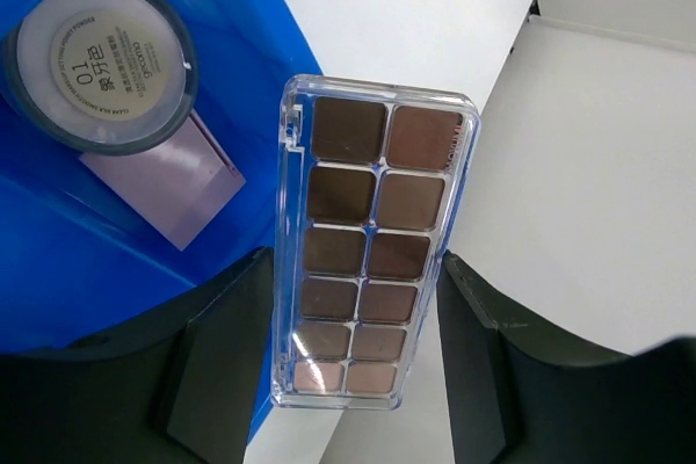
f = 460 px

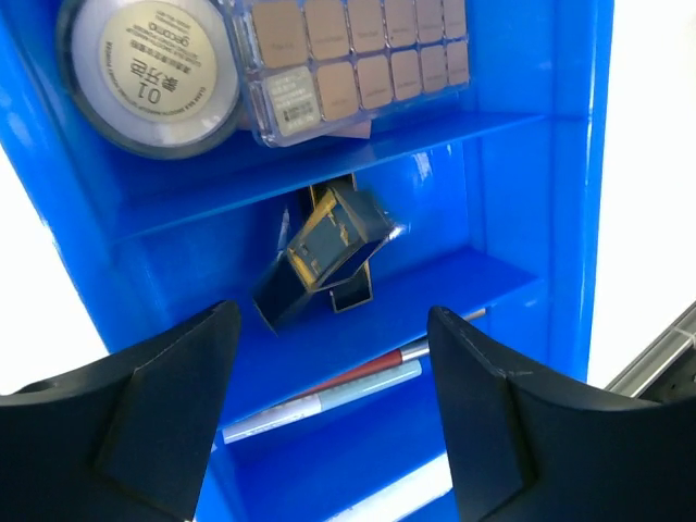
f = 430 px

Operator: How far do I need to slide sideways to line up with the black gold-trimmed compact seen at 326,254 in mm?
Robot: left by 3
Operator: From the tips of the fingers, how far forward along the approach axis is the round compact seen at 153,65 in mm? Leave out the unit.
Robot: 56
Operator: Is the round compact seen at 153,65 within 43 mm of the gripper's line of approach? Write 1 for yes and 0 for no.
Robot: 0
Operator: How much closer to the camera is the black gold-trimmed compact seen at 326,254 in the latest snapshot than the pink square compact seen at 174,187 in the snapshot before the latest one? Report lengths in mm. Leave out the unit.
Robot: 36
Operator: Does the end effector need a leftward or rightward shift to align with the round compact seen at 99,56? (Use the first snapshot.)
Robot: left
